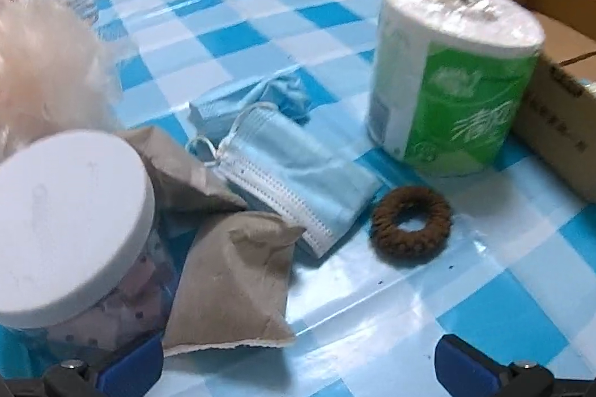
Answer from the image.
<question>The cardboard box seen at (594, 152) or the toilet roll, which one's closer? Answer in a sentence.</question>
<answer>The nearer one is the toilet roll.</answer>
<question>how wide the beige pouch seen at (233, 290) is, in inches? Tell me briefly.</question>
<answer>2.0 in wide.</answer>
